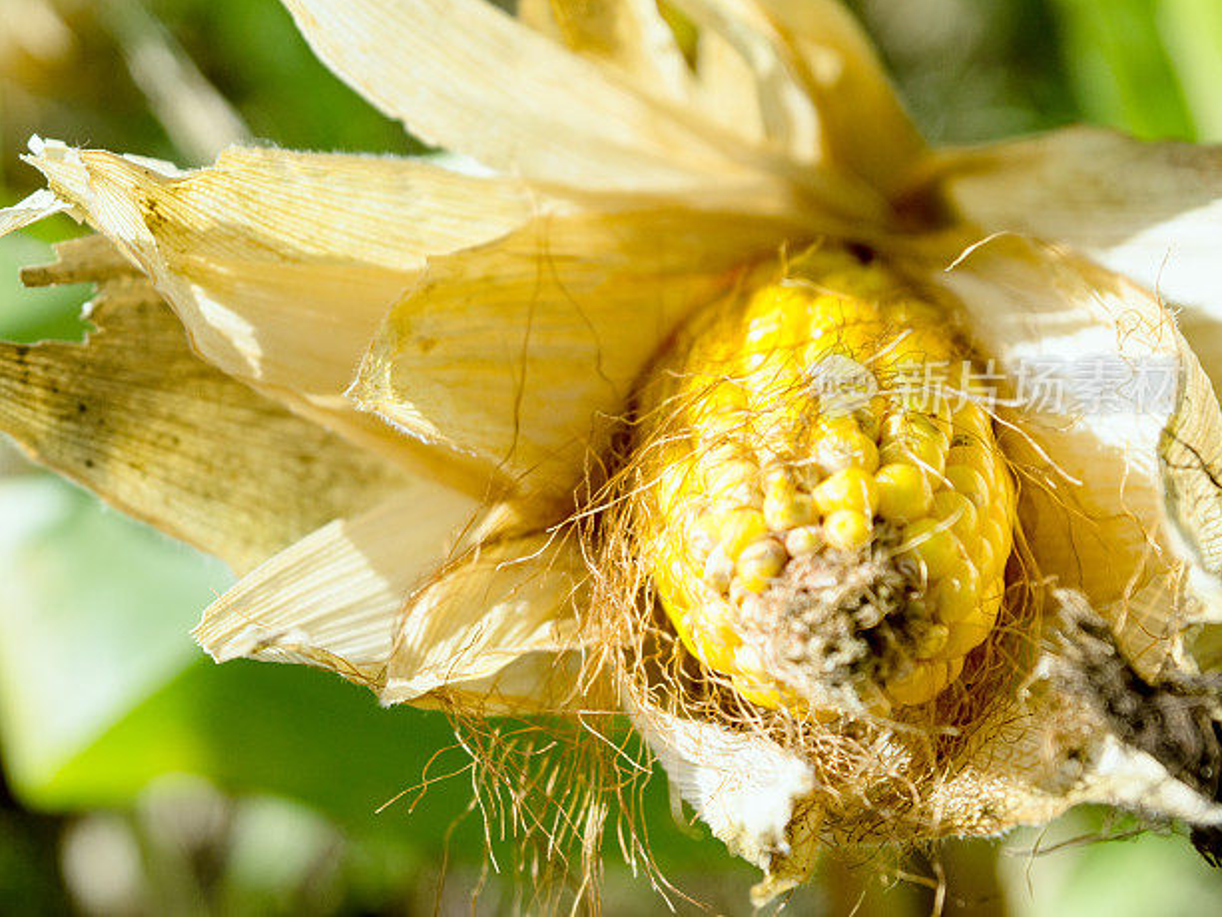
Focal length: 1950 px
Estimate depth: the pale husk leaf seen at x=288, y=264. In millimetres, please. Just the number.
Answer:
258
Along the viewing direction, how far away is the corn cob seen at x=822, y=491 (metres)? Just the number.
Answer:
0.233
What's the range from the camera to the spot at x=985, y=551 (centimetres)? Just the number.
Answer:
23.5
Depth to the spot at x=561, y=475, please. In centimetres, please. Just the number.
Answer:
26.8
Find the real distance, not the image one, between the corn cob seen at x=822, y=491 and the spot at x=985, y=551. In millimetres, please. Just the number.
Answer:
21
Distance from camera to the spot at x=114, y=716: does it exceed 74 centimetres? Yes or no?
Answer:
No
